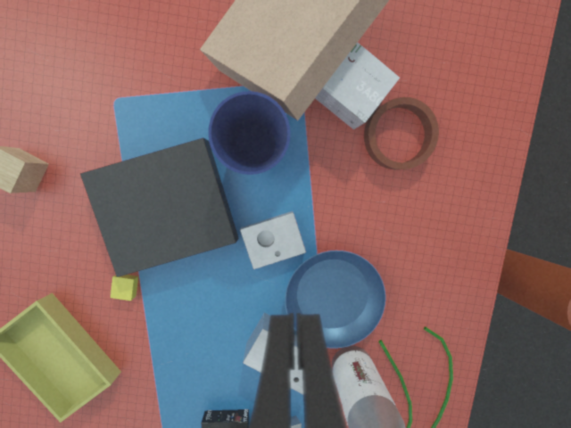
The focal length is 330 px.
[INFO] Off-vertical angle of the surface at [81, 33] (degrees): 90
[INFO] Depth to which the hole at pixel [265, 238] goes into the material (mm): 16
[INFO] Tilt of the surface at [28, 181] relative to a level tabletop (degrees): 90
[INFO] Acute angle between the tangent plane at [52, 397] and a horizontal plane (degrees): 90
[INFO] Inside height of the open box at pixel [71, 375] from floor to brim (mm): 27
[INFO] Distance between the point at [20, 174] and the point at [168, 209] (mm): 185
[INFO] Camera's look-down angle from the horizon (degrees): 84
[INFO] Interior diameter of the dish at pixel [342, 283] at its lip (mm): 137
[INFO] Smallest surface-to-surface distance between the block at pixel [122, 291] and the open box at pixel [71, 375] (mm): 71
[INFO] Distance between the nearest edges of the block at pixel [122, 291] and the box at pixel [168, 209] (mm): 7
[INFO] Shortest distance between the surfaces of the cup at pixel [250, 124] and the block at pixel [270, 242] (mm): 70
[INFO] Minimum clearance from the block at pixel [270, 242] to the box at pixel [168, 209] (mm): 8
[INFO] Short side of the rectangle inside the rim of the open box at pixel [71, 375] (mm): 82
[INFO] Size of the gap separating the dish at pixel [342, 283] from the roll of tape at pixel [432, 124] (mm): 125
